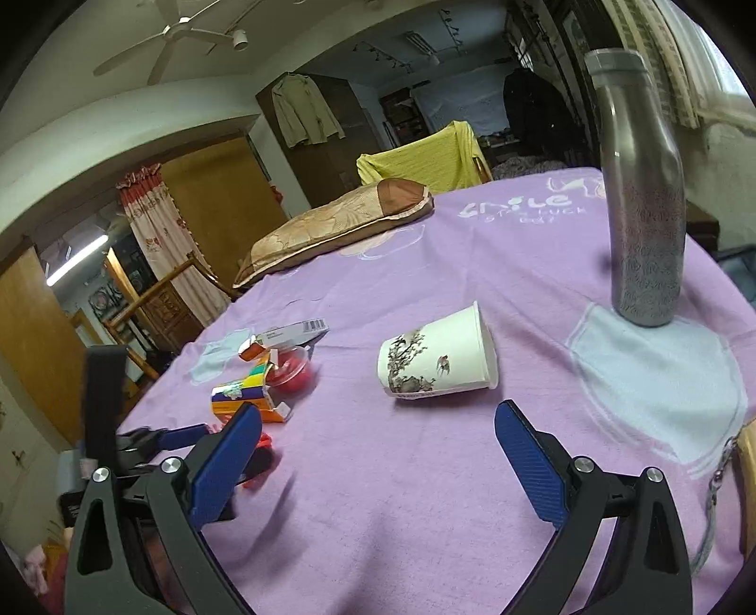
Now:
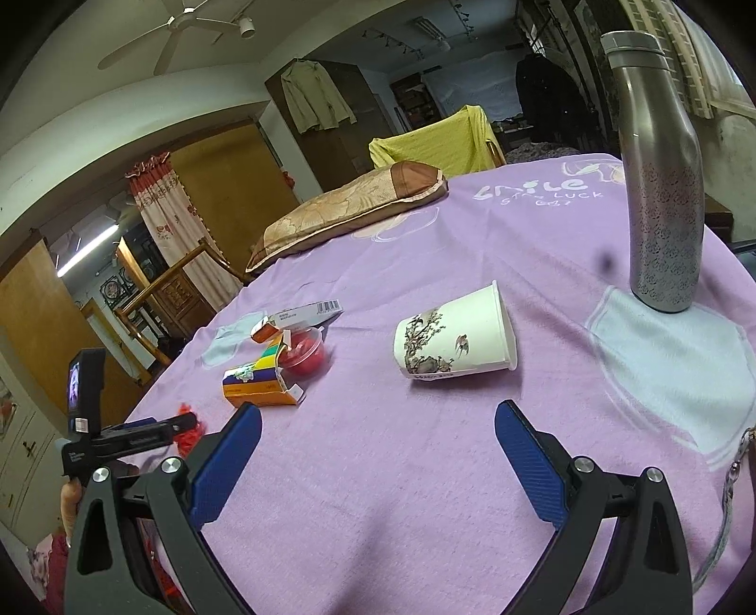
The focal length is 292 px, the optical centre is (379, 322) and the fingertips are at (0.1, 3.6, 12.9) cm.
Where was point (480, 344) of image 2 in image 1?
[461, 364]
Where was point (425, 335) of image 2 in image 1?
[407, 356]
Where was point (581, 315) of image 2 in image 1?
[563, 332]
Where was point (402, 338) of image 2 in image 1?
[385, 359]
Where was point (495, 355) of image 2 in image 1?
[475, 374]
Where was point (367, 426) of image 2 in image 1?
[354, 442]
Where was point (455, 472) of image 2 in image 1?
[439, 487]
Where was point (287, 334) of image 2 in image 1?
[275, 353]
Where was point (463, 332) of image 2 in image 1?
[445, 353]
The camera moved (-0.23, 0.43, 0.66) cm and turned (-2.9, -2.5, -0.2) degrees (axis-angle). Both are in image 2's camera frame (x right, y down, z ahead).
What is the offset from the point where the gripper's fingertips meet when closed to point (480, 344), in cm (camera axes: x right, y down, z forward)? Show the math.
In image 1: (461, 364)
Lens distortion: small
Without the rotation = (461, 364) rotated by (2.9, 2.5, 0.2) degrees = (474, 350)
Disparity in x = 474 - 480 = -6 px, too small to triangulate
Depth by eye ≈ 17.5 cm
Right of the camera ≈ 6.3 cm
Down from the camera ≈ 1.4 cm
From the fingertips = (right, down, depth) - fingertips = (6.3, 1.4, 17.5) - (0.1, 3.6, 12.9) = (6.2, -2.2, 4.6) cm
Would the fingertips close on that exact spot? no
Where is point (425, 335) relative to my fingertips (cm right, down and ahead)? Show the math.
In image 1: (407, 356)
Lens distortion: small
Without the rotation = (407, 356) rotated by (2.9, 2.5, 0.2) degrees = (420, 341)
Disparity in y = 341 - 335 = 6 px, too small to triangulate
Depth by eye ≈ 20.4 cm
Right of the camera = (x - centre x) · depth / focal length = (425 - 379) · 20.4 / 292 = 3.2 cm
Down from the camera = (y - centre y) · depth / focal length = (335 - 322) · 20.4 / 292 = 0.9 cm
From the fingertips = (right, down, depth) - fingertips = (3.2, 0.9, 20.4) - (0.1, 3.6, 12.9) = (3.1, -2.7, 7.5) cm
Would the fingertips close on that exact spot? no
